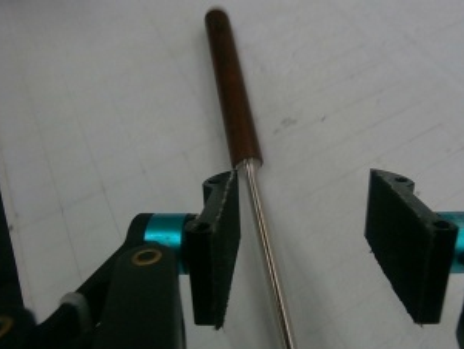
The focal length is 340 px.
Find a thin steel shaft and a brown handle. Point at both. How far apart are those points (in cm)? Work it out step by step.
Thin steel shaft: at (250, 164), depth ≈ 17.7 cm
Brown handle: at (232, 93), depth ≈ 19.1 cm
Gap across the image ≈ 4.3 cm
Depth gap = 19.1 − 17.7 = 1.4 cm
Straight-line distance = √(gap across the image² + depth gap²) = √(4.3² + 1.4²) = 4.5 cm
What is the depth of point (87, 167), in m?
0.19
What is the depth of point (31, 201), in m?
0.18
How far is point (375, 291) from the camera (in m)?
0.15
